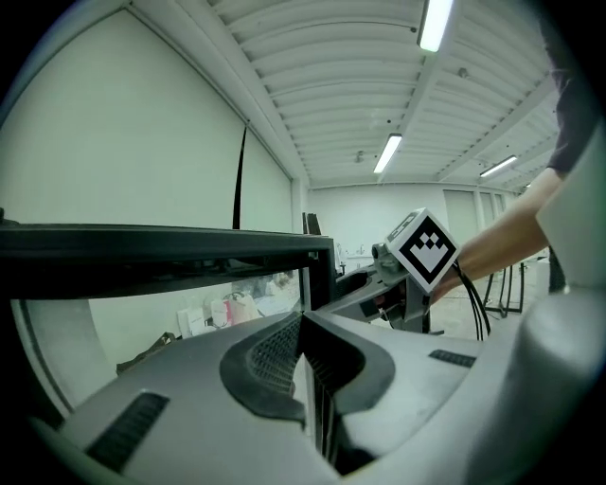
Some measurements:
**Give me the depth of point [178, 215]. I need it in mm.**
776

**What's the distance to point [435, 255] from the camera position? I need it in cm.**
11.8

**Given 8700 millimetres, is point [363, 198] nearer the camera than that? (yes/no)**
Yes.

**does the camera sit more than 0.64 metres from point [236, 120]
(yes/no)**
Yes.

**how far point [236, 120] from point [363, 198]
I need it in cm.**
359.0

